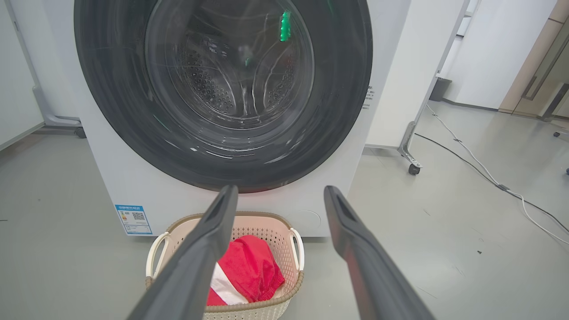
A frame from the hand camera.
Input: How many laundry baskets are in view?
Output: There is one laundry basket in view.
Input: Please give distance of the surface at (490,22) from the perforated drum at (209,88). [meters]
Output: About 3.064 m
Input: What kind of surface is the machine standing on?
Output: It is standing on a smooth, light grey floor.
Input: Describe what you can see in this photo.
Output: A white front-loading washing machine with a round dark-rimmed door stands on a pale floor, with a beige basket holding red and white fabric in front of it. Two dark gripper fingers reach in from the bottom of the view. Cables lie on the floor to the right, and there are pale panels in the background.
